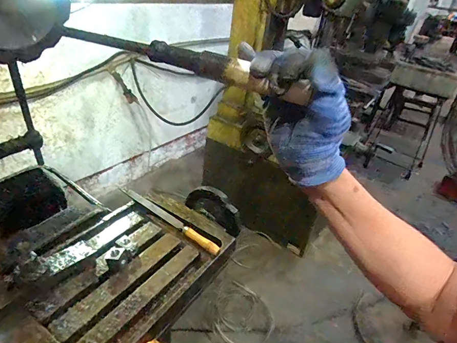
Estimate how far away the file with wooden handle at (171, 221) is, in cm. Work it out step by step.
Edges: (123, 188), (218, 253)
Physical span ≈ 24.0 cm
Span in pixels = √((218 - 123)² + (253 - 188)²) = 115 px
Focal length ≈ 310 px
Distance from the camera = focal length × physical span / span in pixels = 310 × 24.0 / 115 = 64.7 cm
